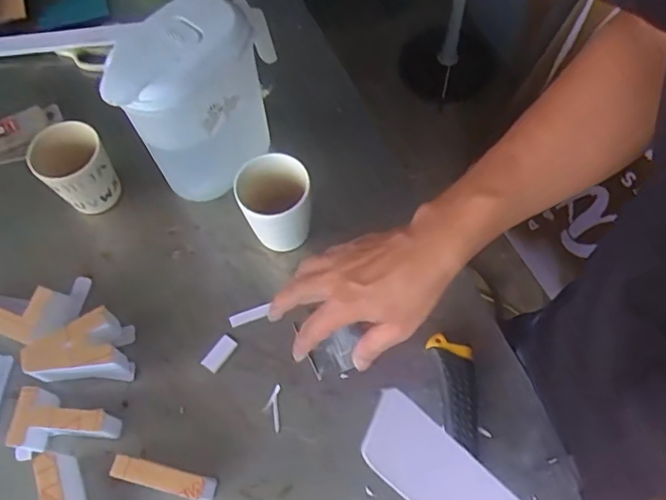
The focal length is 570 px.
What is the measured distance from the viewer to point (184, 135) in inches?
21.54

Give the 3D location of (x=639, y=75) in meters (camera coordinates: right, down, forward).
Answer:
(0.204, -0.116, 0.377)

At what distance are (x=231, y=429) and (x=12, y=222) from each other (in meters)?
0.348

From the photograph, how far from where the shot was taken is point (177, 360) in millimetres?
581

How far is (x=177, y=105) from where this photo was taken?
51.5cm

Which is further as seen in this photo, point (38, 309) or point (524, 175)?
point (38, 309)

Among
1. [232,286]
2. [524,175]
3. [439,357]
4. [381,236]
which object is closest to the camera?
[524,175]

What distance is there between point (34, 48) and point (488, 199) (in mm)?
726

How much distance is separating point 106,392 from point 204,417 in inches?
4.21

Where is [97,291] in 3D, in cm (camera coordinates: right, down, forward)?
(-26.1, 4.6, 62.8)

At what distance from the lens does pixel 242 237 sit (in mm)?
631

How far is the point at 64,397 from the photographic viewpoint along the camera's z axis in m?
0.572

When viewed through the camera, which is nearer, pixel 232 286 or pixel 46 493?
pixel 46 493

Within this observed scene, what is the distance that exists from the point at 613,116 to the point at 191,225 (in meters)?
0.449

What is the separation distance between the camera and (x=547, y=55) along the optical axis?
47.39 inches

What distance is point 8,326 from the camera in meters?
0.555

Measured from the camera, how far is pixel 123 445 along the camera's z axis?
542mm

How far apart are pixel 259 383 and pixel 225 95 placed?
0.287 m

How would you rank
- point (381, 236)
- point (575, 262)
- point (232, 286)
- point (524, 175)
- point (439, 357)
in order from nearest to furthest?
point (524, 175) → point (381, 236) → point (439, 357) → point (232, 286) → point (575, 262)

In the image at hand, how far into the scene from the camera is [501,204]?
0.413 m

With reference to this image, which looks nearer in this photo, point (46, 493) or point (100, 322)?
point (46, 493)

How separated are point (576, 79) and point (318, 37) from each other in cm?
52.3

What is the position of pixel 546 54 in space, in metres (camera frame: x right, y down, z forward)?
(0.453, -0.414, 1.202)
